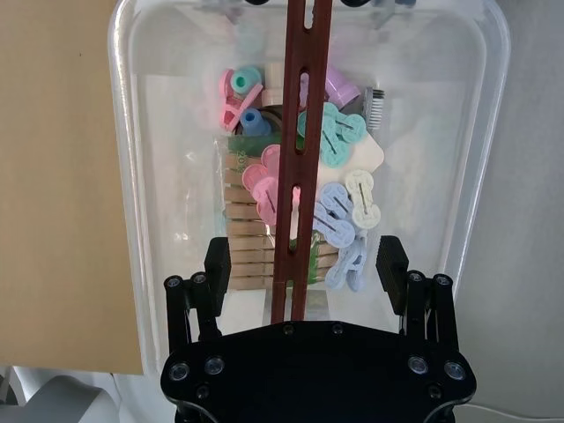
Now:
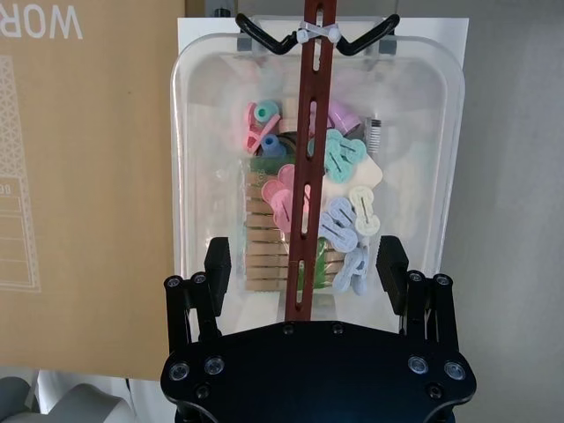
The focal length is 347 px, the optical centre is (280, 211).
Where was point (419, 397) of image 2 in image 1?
on the gripper
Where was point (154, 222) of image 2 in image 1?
[120, 207]
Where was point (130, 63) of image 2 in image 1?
[74, 17]
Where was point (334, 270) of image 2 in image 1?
[327, 265]
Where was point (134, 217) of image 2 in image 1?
[96, 202]
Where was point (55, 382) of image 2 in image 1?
[30, 375]
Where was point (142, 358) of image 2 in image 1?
[119, 351]
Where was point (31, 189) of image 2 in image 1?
out of view
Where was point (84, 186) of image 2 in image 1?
[34, 168]
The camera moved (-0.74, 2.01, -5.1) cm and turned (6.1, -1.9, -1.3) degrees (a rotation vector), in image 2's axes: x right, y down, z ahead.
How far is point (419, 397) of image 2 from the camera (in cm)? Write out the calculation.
Match in image 1: it moves with the camera, so can't triangulate
Depth ~ 10.0 cm
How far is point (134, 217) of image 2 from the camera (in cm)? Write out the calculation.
Match in image 1: (96, 202)
Lens distortion: small
Corrected for the turn = (96, 202) rotated by (-6.1, 1.9, 1.3) degrees = (110, 235)
Disparity in x = 110 - 134 = -24 px
Pixels from centre = 110 - 280 = -170 px
Depth = (focal length * move right - pixels from centre * move ahead) / disparity = (347 * (-0.74) - (-170) * (-5.1)) / (-24) = (-256.78 - 867) / (-24) = -1123.78 / (-24) = 46.8 cm
